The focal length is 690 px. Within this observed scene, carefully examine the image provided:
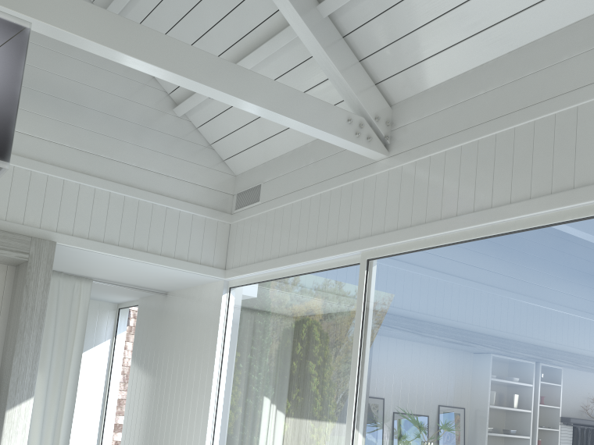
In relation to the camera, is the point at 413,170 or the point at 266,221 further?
the point at 266,221

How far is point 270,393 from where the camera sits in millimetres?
5740

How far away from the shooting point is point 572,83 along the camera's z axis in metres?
3.89

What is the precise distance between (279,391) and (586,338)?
286 centimetres

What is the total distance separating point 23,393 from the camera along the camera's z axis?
17.8 feet

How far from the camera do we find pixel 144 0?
6.03 m

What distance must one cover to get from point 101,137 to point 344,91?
243 cm

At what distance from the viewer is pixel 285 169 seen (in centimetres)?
623

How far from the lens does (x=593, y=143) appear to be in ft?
12.1

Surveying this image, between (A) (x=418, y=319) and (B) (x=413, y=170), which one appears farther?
(B) (x=413, y=170)

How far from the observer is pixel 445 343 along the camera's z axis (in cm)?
419

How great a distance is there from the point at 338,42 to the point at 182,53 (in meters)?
1.22

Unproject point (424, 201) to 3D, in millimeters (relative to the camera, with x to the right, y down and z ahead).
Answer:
(845, -139, 4641)

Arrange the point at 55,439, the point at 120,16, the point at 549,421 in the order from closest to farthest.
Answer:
the point at 549,421
the point at 120,16
the point at 55,439

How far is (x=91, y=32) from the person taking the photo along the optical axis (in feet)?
12.9

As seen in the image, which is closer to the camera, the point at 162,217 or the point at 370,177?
the point at 370,177

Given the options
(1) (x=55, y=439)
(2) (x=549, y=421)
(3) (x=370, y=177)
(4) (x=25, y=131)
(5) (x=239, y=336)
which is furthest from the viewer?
(1) (x=55, y=439)

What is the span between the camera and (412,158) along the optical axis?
4834 millimetres

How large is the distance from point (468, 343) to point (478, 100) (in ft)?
5.02

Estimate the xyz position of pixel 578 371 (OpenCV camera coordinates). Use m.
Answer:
(1.43, 0.75, 3.41)

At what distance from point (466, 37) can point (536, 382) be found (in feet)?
7.13

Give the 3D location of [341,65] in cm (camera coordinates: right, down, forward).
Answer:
(31, -106, 494)

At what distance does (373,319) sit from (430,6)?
6.71 ft
